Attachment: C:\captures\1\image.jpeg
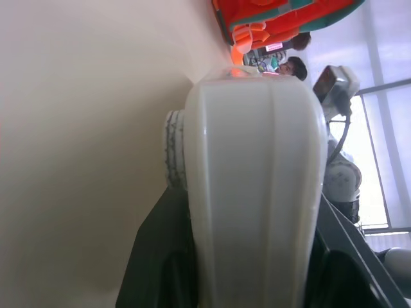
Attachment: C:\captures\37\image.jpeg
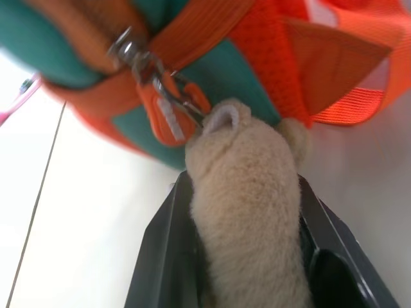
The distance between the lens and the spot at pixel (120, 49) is 6.0 centimeters.
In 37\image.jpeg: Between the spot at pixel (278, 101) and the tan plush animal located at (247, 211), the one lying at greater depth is the spot at pixel (278, 101).
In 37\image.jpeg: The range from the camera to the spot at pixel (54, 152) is 19.2 centimeters.
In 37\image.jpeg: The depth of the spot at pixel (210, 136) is 6.2 centimeters.
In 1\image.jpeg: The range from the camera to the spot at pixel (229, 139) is 5.7 centimeters.
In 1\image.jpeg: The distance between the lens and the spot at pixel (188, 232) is 6.2 centimeters.
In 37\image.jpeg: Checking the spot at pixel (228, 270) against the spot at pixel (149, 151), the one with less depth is the spot at pixel (228, 270).
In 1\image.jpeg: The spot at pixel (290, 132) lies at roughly 5.7 centimeters from the camera.
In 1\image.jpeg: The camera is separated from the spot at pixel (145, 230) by 6.4 centimeters.
